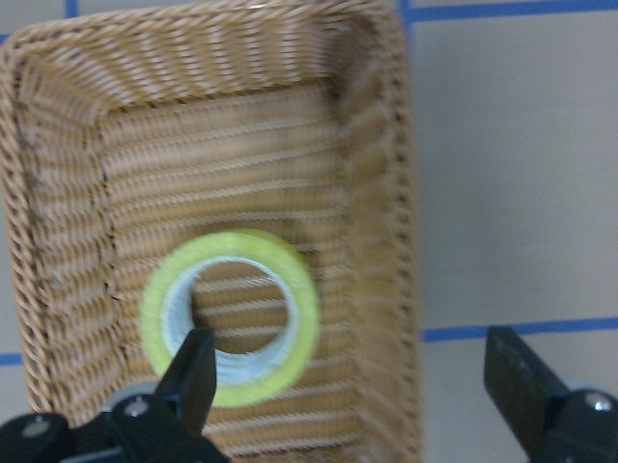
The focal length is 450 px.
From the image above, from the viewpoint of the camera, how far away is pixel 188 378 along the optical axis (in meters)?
0.115

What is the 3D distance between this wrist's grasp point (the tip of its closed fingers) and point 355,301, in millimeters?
166

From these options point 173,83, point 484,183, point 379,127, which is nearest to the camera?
point 379,127

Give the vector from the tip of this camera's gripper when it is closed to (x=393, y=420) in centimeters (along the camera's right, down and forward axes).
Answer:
(3.7, 8.3, 12.9)

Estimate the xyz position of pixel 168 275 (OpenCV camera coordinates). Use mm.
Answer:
(-101, 31, 308)

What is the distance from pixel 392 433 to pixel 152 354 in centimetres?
16.9

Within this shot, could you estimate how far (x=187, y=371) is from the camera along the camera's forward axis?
4.57 inches

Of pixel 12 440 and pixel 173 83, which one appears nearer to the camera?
pixel 12 440

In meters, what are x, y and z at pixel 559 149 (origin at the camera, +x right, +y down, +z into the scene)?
(0.180, -0.060, 0.335)

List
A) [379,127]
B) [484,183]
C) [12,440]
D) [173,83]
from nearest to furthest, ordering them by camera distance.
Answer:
[12,440] → [379,127] → [173,83] → [484,183]

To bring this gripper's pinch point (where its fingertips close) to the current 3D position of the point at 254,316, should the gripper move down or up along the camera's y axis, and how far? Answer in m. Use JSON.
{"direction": "down", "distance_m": 0.024}

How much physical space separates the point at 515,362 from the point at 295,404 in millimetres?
233

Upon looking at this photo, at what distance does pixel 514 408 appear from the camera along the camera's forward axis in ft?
0.403

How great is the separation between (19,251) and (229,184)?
13.6cm

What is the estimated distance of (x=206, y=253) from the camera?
307 mm

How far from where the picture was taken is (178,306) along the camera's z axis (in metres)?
0.316

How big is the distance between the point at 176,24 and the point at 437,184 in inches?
8.05

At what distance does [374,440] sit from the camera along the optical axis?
315 millimetres

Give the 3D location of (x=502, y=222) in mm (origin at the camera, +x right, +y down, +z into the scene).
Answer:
(139, -6, 339)

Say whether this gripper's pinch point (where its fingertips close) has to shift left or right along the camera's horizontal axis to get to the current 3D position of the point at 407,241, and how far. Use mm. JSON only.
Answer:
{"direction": "right", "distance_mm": 43}

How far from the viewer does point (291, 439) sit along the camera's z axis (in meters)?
0.331

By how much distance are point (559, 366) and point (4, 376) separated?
426mm

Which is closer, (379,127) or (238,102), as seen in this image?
(379,127)

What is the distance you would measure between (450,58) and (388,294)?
0.180m

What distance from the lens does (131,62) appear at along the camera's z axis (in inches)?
10.84

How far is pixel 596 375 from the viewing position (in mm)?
350

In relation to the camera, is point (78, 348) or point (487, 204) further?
point (487, 204)
